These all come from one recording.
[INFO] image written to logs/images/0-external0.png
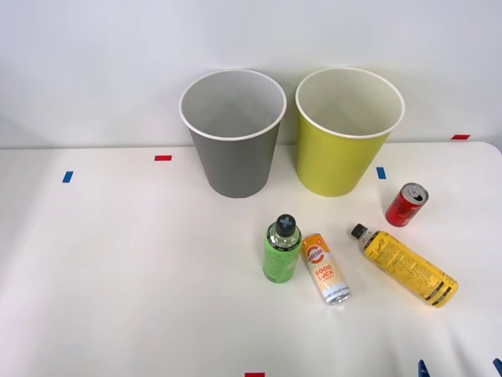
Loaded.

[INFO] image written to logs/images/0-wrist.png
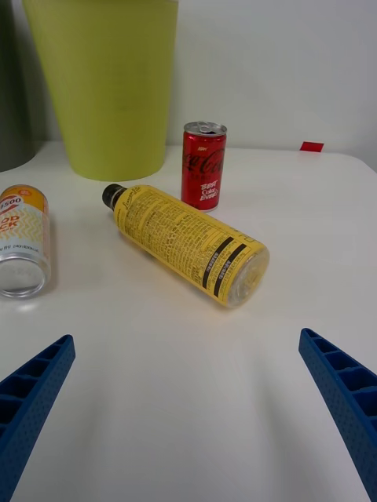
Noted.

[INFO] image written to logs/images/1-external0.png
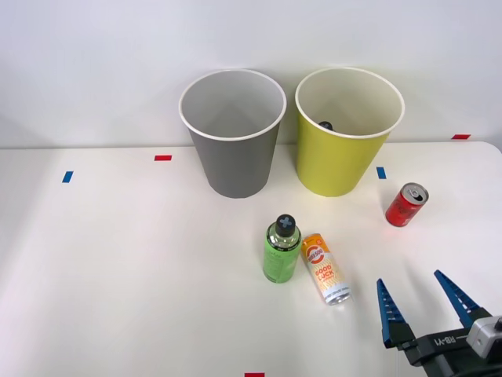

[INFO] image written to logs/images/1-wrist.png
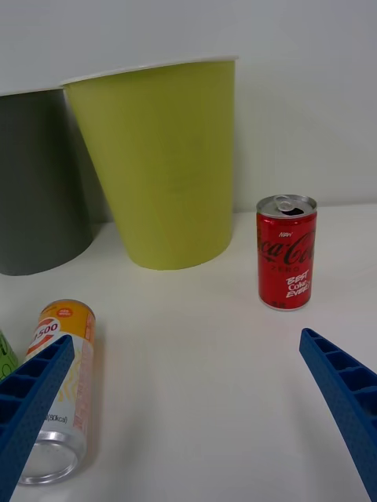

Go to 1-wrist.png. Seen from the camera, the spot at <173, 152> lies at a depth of 12.6 inches.
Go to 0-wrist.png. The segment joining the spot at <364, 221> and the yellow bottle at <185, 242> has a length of 11.3 inches.
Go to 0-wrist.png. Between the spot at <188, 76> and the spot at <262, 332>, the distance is 18.8 inches.
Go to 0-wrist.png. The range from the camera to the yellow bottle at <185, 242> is 10.7 inches.
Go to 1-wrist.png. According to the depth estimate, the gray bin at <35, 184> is 15.3 inches from the camera.
